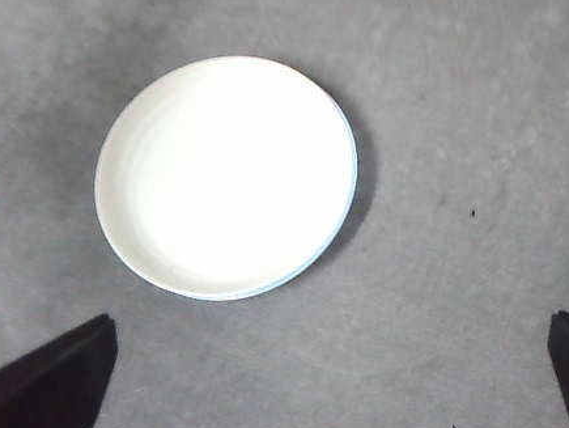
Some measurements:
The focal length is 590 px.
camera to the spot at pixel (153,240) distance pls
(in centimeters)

About 47.5 centimeters.

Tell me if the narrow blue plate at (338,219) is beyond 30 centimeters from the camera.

yes

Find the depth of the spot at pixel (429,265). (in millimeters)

Around 426 millimeters.

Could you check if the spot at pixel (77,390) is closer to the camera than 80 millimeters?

no

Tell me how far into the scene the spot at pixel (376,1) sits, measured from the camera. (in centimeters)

About 51.7 centimeters.

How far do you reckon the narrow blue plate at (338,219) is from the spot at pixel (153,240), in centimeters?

About 14.8 centimeters.

